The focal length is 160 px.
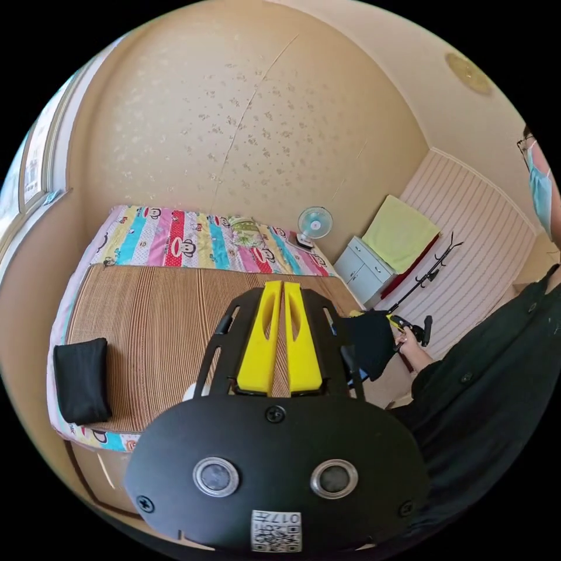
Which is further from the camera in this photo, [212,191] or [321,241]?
[321,241]

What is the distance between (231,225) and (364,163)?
5.634 ft

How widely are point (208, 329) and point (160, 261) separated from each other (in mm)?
509

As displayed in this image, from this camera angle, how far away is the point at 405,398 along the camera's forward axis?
1.19 m

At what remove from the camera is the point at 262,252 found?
130.8 centimetres

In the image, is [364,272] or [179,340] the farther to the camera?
[364,272]

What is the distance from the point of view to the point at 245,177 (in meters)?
1.25

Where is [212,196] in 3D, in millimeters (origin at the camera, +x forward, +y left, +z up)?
(1252, 636, 799)

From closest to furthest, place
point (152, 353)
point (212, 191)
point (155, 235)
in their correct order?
point (152, 353), point (155, 235), point (212, 191)

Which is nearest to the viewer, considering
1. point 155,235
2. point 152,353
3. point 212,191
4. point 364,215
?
point 152,353

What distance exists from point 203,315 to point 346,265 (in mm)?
2264

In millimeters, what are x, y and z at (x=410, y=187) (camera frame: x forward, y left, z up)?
(1905, -2068, 1609)

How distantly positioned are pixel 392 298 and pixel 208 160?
2.76 meters

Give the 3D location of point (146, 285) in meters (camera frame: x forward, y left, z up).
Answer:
(0.636, 0.669, 0.006)

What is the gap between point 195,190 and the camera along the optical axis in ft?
3.75

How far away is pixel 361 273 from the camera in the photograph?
2.24 metres

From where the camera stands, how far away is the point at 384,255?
6.871 ft

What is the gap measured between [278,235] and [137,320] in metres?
1.46

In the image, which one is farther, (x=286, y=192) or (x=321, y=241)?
(x=321, y=241)

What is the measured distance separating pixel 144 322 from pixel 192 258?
1.659 feet

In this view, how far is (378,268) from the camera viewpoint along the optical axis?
6.685ft

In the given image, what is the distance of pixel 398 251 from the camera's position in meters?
1.92

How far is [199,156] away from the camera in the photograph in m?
0.96
